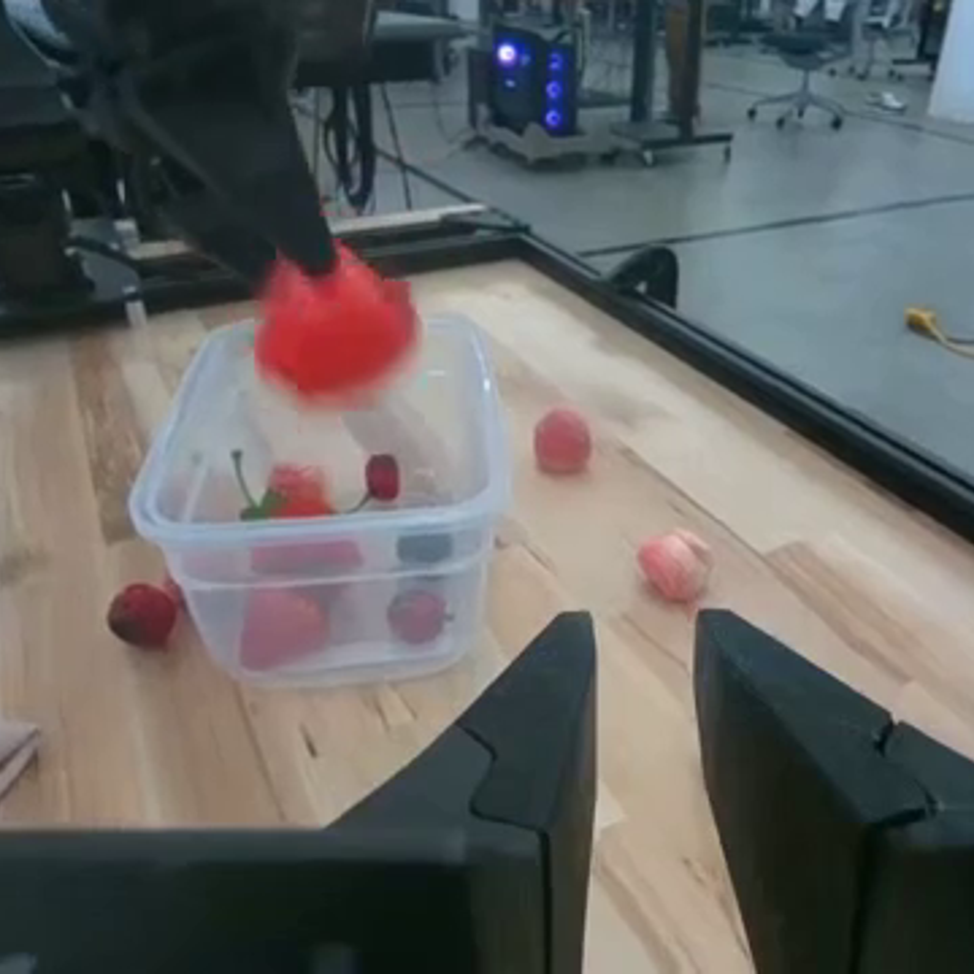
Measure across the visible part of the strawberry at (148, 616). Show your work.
Real size ≈ 2.5 cm
Opposite edges: (109, 604), (173, 625)
Size in pixels = sqrt((173 - 109)^2 + (625 - 604)^2) = 67 px
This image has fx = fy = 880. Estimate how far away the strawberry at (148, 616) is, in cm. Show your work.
Distance = focal length * real size / size in pixels = 880 * 2.5 / 67 = 32.8 cm
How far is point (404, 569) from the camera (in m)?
0.290
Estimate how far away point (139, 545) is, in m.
0.400
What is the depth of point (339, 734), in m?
0.310
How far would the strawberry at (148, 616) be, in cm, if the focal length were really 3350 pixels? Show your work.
Distance = focal length * real size / size in pixels = 3350 * 2.5 / 67 = 125.0 cm
